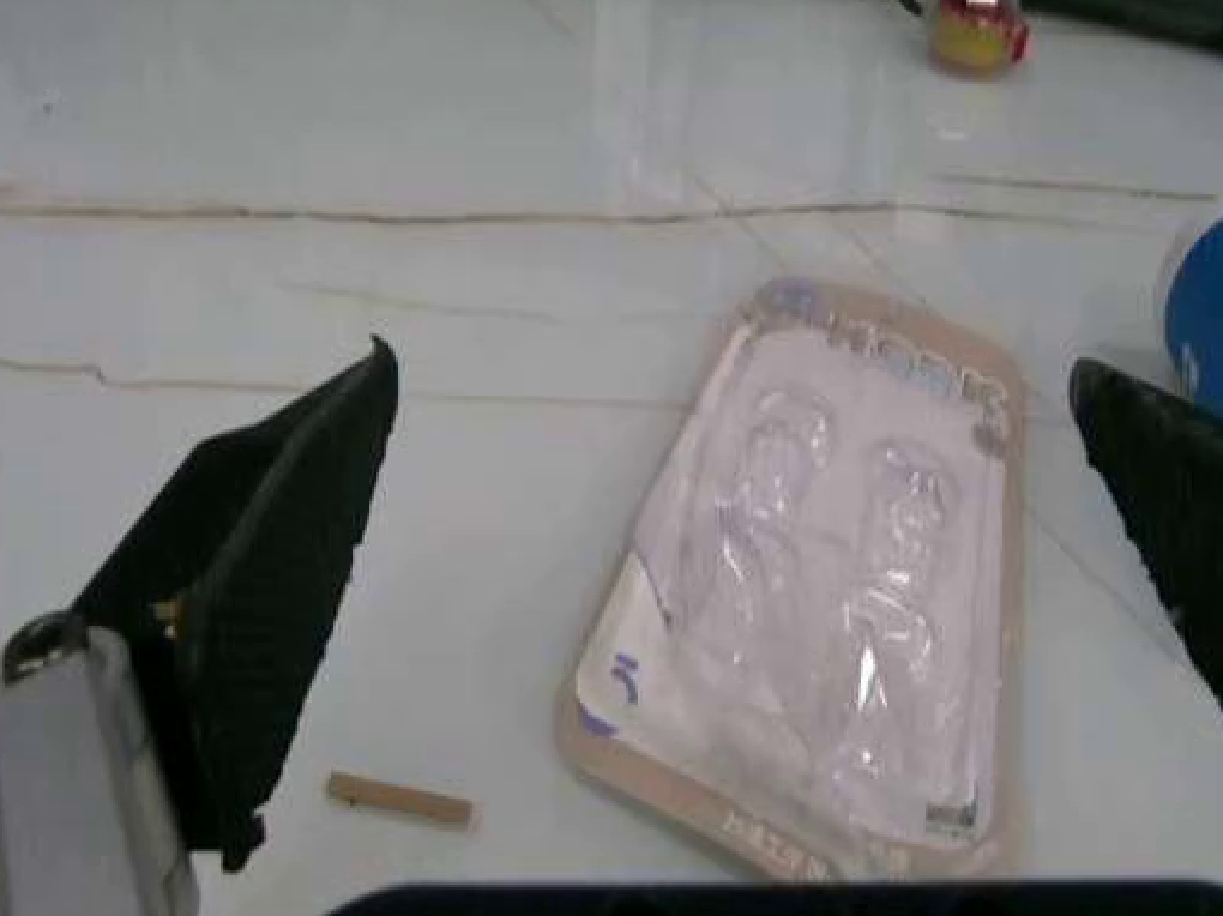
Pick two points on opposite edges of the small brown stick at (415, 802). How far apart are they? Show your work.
Real size ~ 3.6 cm
Edges: (328, 784), (471, 815)
Size in the image = sqrt((471 - 328)**2 + (815 - 784)**2) = 146 px
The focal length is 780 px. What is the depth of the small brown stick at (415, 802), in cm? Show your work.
Distance from the camera = focal length * real size / size in the image = 780 * 3.6 / 146 = 19.2 cm
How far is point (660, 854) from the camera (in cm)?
18.2
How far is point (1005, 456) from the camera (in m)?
0.274
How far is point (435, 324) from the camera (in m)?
0.309
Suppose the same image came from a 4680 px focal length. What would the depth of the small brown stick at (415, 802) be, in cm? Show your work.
Distance from the camera = focal length * real size / size in the image = 4680 * 3.6 / 146 = 115.4 cm
